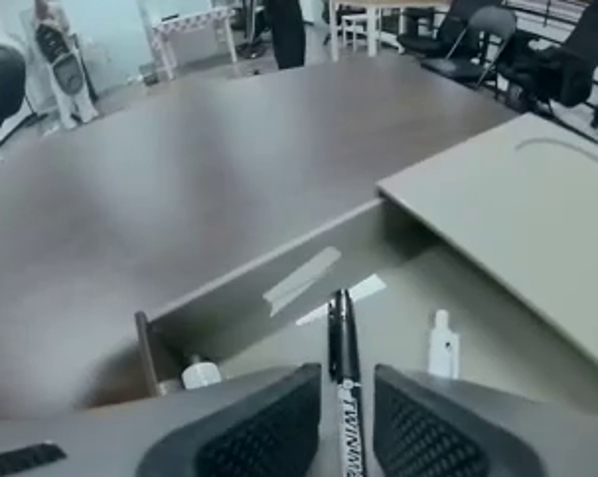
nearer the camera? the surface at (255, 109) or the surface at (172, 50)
the surface at (255, 109)
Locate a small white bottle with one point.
(445, 345)
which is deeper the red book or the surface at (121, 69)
red book not found
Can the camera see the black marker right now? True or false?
true
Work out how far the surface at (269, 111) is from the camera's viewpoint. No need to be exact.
37 cm
